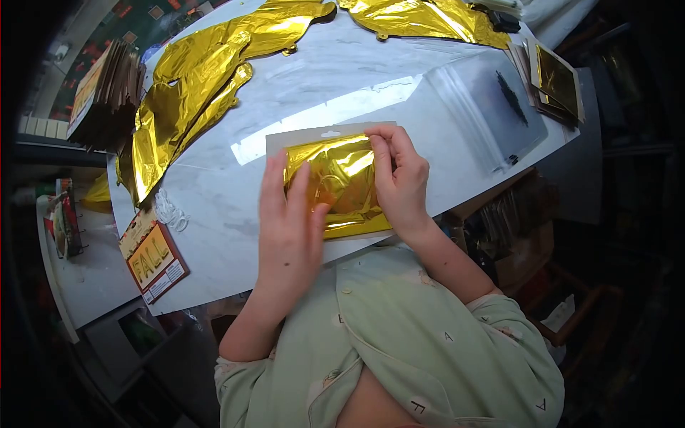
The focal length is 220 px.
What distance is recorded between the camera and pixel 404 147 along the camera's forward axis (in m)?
0.231

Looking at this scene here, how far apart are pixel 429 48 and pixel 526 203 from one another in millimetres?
671

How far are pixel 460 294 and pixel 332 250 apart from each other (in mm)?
208

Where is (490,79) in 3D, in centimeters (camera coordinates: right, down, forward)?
(27.4, -24.1, 29.6)

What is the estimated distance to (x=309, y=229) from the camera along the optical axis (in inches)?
9.24

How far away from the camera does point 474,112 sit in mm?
298

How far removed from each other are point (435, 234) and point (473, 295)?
0.135 metres

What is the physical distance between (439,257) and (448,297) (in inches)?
2.22

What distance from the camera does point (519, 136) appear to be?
30.4 cm

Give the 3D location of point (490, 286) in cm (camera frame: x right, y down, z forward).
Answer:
(24.3, 13.5, 29.4)

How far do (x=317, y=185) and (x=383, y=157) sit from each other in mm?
94

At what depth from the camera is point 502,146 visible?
11.97 inches

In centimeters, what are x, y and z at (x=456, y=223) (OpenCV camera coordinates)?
(34.0, 5.3, 61.1)

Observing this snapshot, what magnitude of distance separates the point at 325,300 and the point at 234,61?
1.341 ft

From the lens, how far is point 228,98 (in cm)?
28.8

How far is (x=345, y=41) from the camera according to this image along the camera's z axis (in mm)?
290

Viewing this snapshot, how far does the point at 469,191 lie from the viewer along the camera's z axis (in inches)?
12.02

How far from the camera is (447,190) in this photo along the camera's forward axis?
30.3 centimetres
